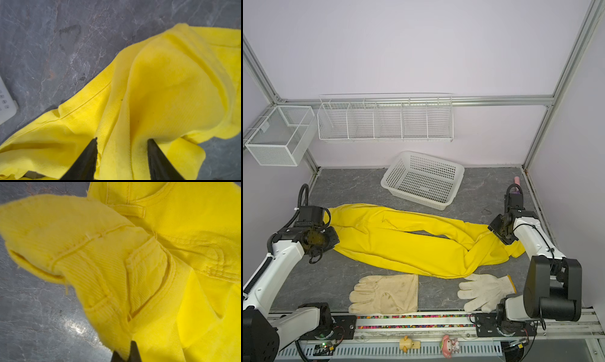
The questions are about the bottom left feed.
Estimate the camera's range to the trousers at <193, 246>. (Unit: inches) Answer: 6.9 inches.
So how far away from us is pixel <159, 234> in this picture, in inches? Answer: 7.2 inches.
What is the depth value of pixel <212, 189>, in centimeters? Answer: 16.1 centimeters.
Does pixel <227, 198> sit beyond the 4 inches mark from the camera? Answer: Yes.
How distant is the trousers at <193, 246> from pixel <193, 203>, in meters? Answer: 0.051 meters.
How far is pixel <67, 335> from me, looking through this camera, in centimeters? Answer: 18.3 centimeters.
